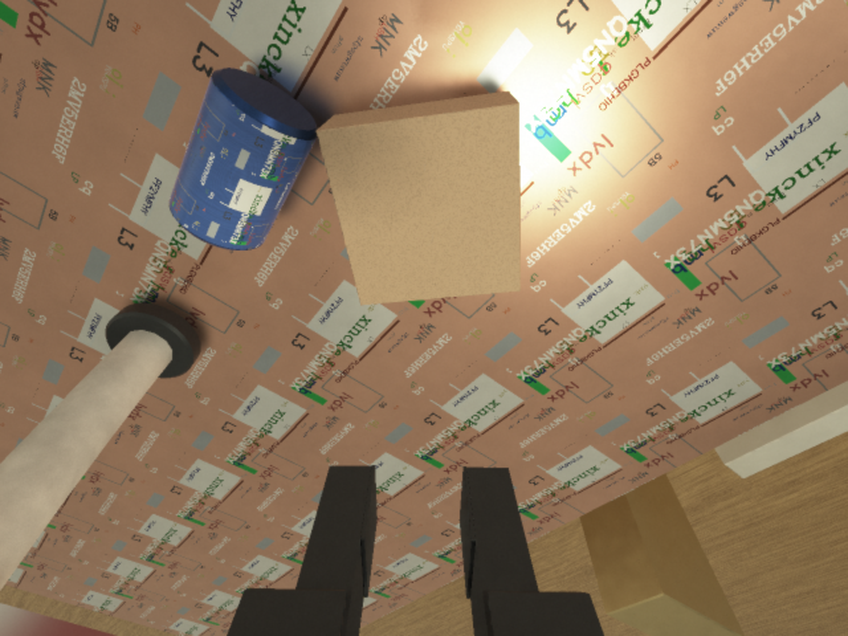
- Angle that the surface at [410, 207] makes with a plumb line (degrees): 90
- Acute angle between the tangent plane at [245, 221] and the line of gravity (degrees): 51
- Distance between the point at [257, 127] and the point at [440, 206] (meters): 0.13
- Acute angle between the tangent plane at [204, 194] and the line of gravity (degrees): 79
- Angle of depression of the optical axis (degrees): 55
